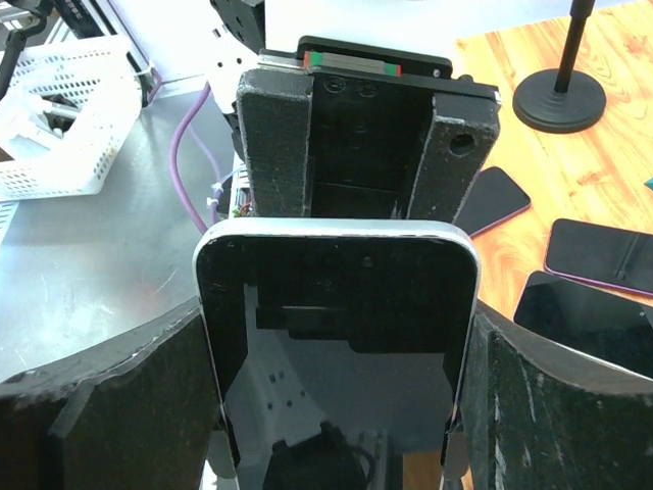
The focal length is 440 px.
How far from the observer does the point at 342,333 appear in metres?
0.10

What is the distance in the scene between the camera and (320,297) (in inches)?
4.30

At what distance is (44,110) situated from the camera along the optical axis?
2.184 ft

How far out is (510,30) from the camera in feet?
2.16

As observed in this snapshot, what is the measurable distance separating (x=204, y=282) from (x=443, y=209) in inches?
3.19

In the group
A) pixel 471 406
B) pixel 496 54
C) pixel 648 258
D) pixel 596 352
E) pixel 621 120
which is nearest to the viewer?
pixel 471 406

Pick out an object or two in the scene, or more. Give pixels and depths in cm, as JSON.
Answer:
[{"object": "phone", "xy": [338, 296], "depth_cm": 10.8}]

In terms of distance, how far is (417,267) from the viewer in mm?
102

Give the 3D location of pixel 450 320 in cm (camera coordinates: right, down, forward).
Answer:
(3.1, 1.9, 10.9)

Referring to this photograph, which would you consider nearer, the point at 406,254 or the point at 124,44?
the point at 406,254

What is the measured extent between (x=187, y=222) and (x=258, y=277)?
0.50 m

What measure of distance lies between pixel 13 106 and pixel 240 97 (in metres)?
0.60

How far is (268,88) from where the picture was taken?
12.3 centimetres

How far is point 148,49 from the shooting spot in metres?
0.74

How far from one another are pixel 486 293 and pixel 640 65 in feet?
1.35

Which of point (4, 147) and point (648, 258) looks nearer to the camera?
point (648, 258)

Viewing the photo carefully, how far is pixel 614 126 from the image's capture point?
0.51m

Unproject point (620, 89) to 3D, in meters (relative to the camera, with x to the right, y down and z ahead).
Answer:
(0.386, -0.204, 0.541)
